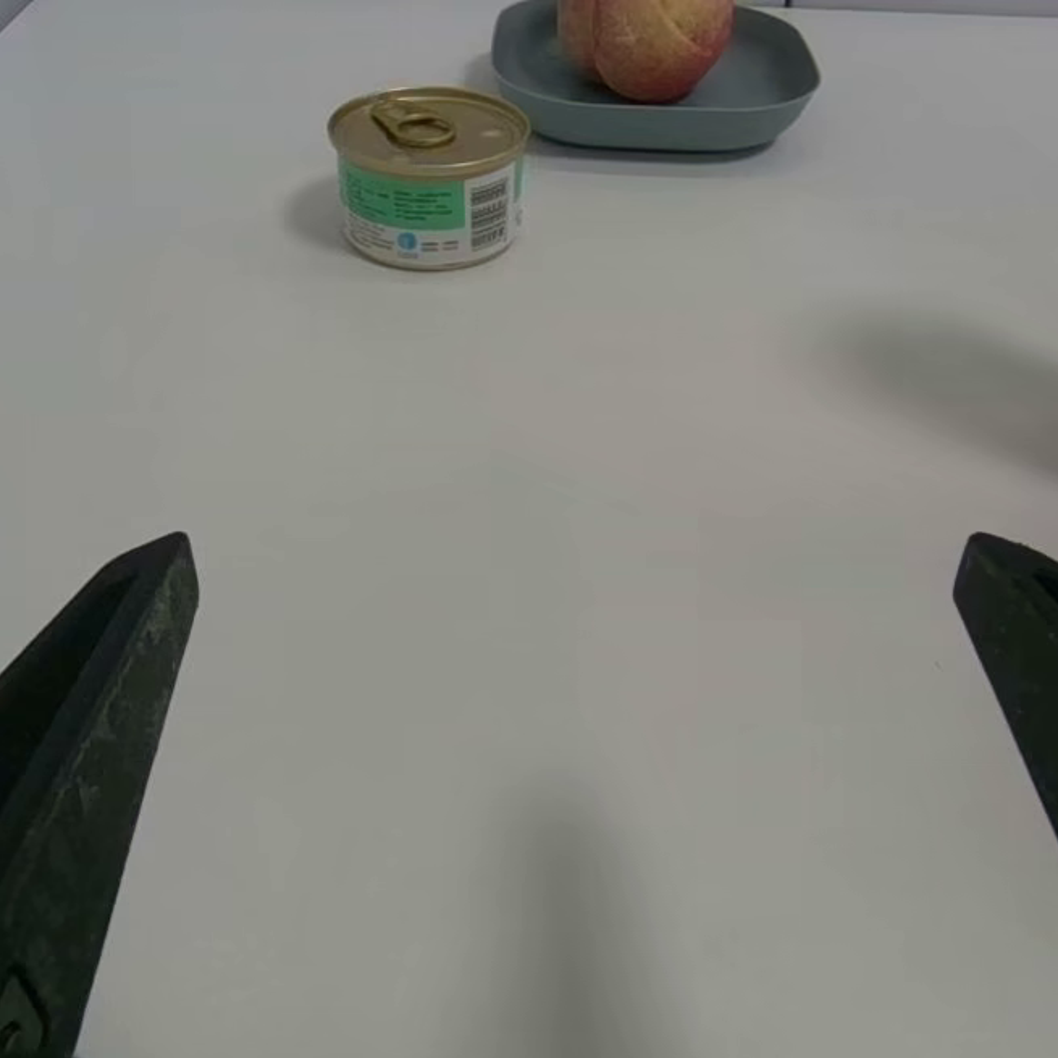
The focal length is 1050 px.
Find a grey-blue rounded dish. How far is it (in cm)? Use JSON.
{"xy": [774, 62], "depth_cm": 45.2}
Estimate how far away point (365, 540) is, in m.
0.255
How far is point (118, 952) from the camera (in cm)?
18.1
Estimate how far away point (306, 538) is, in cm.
25.6
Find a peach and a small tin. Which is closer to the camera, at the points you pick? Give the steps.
Peach: pixel (645, 46), depth: about 40.9 cm
Small tin: pixel (430, 142), depth: about 33.7 cm
Depths: 33.7 < 40.9
Closer to the camera: small tin
